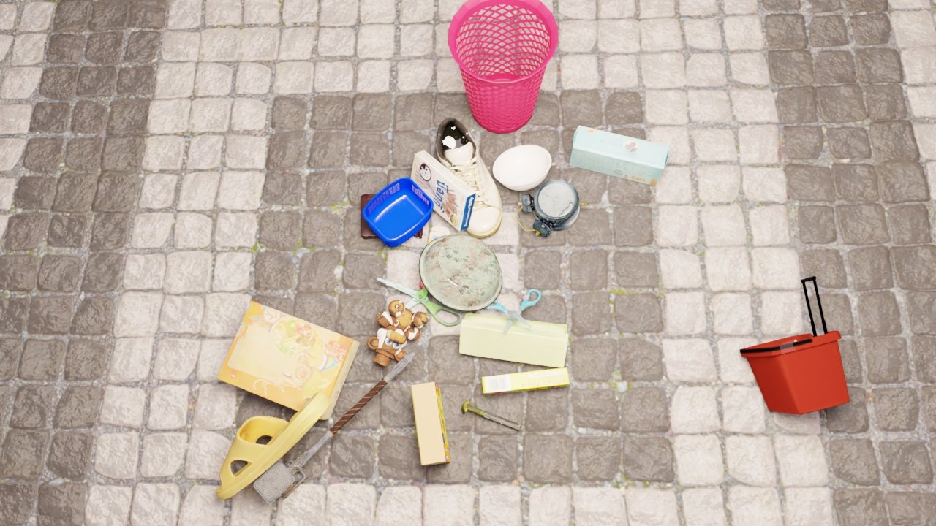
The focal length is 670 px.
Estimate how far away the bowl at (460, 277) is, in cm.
118.6
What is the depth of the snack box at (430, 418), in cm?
111.4
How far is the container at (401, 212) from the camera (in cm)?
123.1
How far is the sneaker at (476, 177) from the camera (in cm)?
123.9
